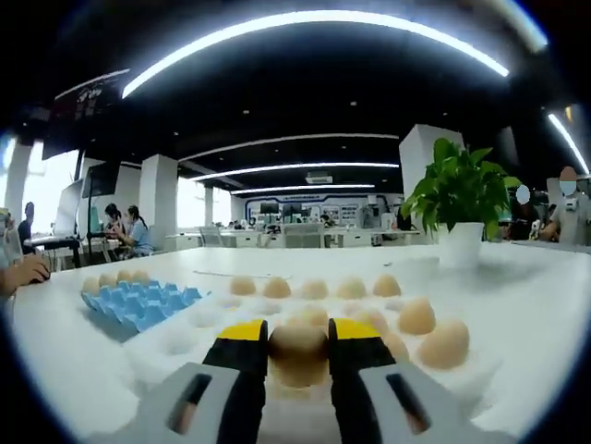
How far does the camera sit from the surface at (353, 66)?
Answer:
Estimated at 1.69 m.
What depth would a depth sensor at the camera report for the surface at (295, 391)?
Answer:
I'd say 0.09 m.
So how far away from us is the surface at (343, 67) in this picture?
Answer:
It's 1.73 m away.
